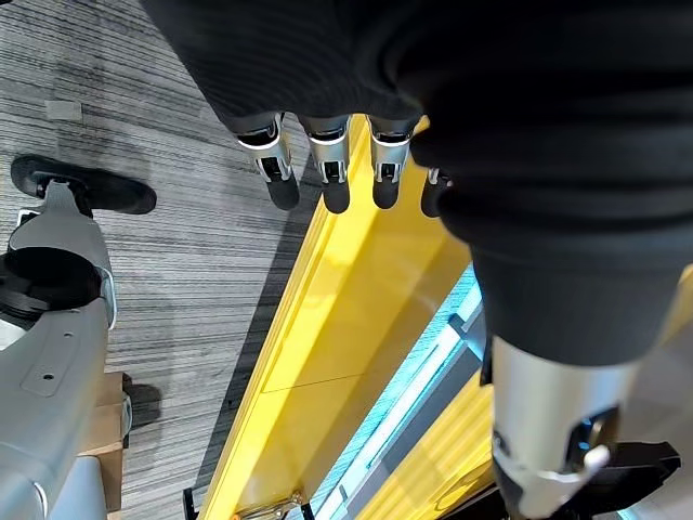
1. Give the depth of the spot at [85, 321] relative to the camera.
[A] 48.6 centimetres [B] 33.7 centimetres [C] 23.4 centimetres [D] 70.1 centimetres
B
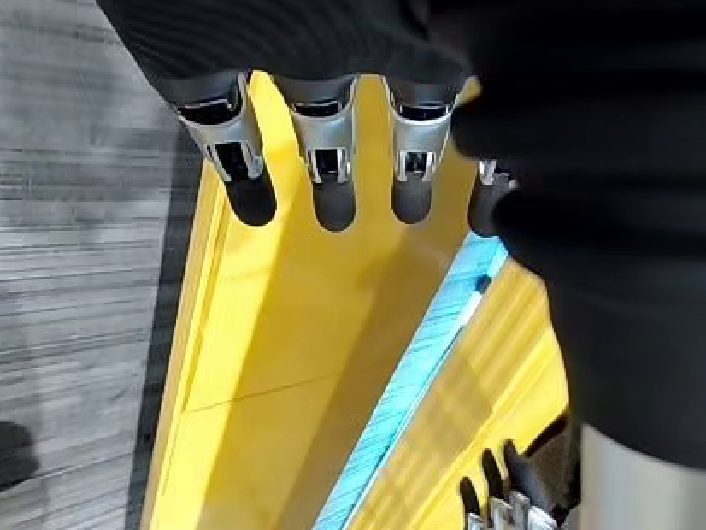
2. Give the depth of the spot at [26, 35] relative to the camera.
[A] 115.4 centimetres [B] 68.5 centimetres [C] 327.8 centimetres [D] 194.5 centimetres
B
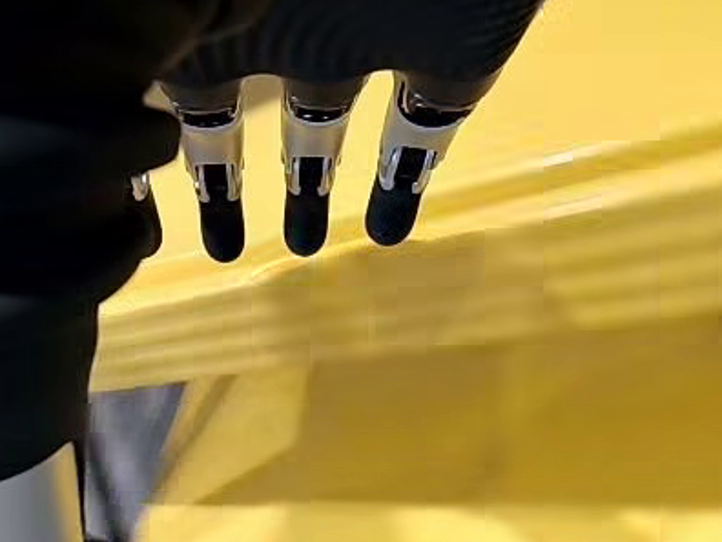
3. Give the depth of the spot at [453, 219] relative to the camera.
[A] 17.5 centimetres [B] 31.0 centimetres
A
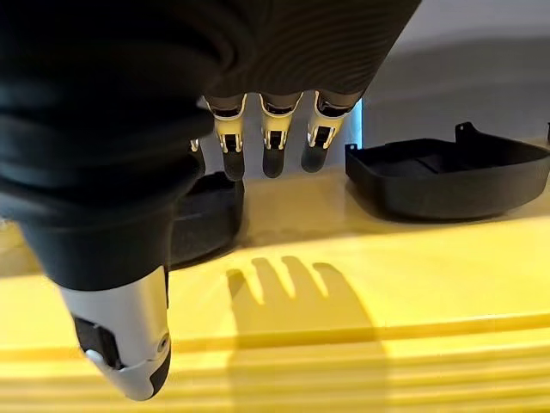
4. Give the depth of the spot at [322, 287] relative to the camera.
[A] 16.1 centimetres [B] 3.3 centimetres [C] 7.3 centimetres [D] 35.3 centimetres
A
